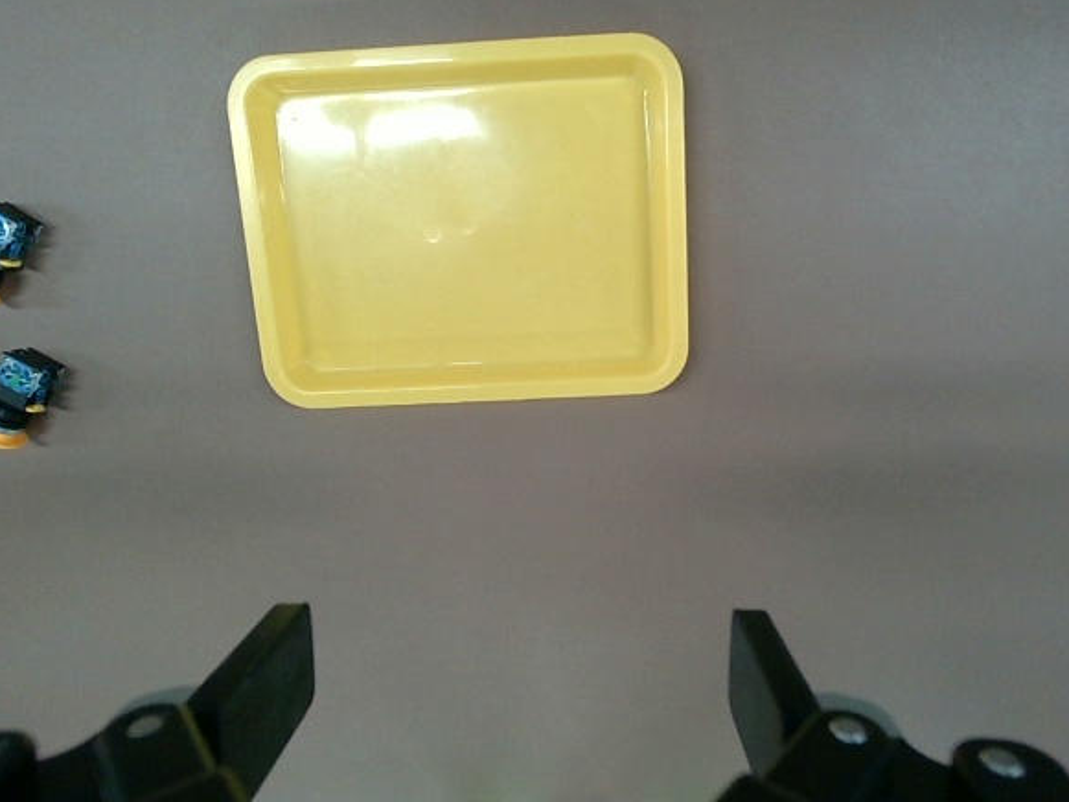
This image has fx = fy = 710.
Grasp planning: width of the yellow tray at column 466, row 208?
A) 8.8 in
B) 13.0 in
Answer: B)
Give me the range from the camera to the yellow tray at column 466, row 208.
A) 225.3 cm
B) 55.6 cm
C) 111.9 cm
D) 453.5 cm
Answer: B)
